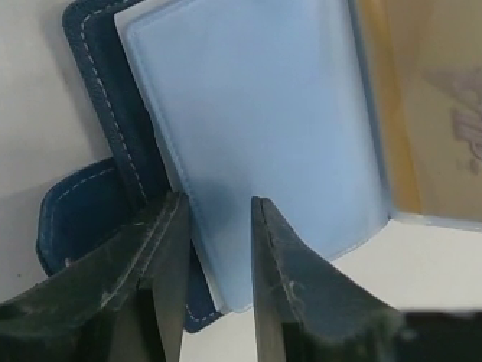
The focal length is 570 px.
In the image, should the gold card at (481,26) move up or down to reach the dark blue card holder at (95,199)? down
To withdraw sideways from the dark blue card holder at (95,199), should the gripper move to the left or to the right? right
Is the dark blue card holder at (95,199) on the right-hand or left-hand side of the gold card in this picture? left
